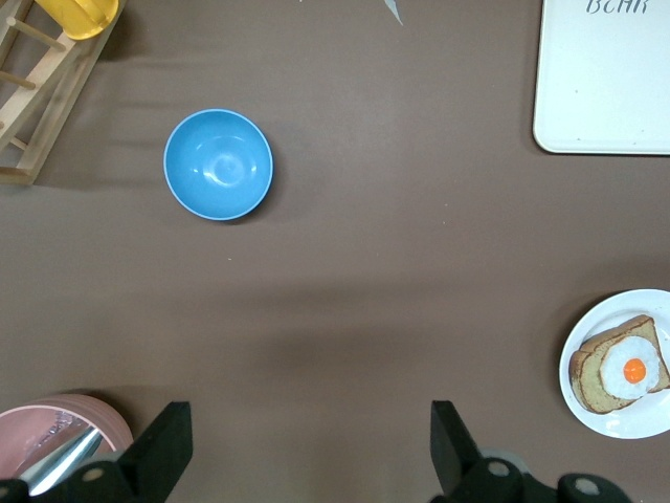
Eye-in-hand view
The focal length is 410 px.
The estimated depth of the surface at (353, 459) from the camera is 60 cm.
In this image, the depth of the surface at (349, 66) is roughly 53 cm.
Relative to the camera, the surface at (512, 99) sits at a depth of 54 cm.
From the viewpoint of this photo, the surface at (344, 403) is 59 cm away.
The vector from the surface at (349, 66) to the surface at (344, 403) has a length of 47 cm.
Seen from the camera, the surface at (144, 183) lies at a depth of 55 cm.
In the real scene, the surface at (144, 183) and the surface at (282, 206) are separated by 19 cm, point to point.
The z-distance from the camera to the surface at (575, 26) is 53 cm.
